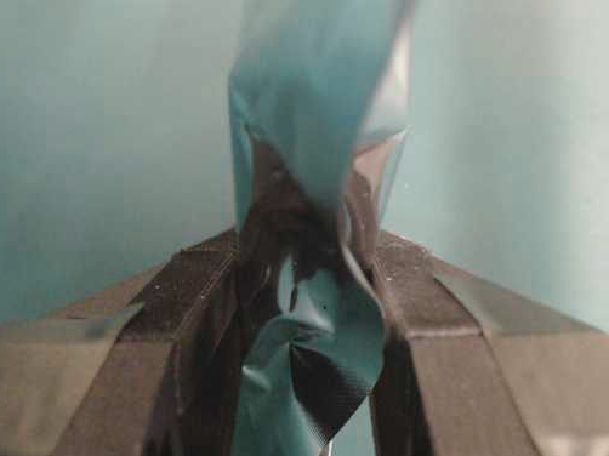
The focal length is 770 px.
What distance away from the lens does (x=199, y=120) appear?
215mm

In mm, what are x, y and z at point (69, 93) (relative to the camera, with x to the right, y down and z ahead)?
(-66, -38, 217)

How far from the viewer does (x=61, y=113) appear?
0.21 m

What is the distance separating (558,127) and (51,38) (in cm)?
15.0

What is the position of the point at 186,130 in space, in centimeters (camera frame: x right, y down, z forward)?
(-3.3, -2.7, 21.3)

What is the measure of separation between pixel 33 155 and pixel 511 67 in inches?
5.47

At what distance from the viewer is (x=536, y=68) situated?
229 millimetres

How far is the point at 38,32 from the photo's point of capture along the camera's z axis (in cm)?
22.7

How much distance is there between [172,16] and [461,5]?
0.294 ft

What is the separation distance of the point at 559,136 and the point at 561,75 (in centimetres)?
2.4

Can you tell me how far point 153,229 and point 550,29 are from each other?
0.14m

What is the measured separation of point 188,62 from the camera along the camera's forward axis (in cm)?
22.5

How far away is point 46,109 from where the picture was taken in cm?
21.4

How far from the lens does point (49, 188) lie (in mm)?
201

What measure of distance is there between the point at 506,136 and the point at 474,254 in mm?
40

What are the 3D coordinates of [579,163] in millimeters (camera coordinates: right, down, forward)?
(76, -18, 212)

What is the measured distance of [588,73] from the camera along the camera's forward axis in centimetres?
23.0

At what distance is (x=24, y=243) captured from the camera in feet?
0.64
